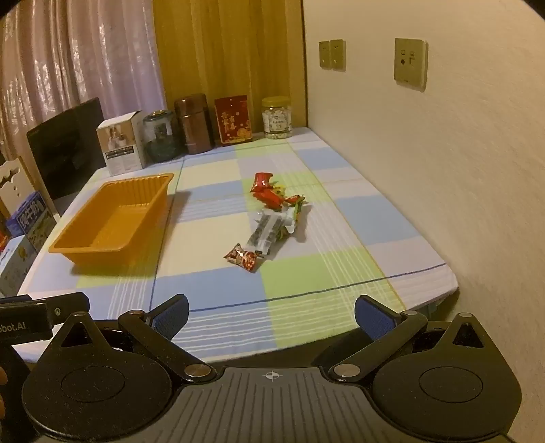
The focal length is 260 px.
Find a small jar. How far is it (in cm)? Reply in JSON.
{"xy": [275, 109], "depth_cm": 76.1}
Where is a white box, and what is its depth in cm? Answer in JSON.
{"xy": [120, 134], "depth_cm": 66.0}
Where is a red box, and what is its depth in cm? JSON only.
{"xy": [231, 109], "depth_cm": 73.6}
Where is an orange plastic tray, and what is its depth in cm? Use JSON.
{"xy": [108, 229], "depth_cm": 50.1}
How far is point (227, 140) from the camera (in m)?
0.80
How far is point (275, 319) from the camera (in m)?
0.31
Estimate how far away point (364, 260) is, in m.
0.38
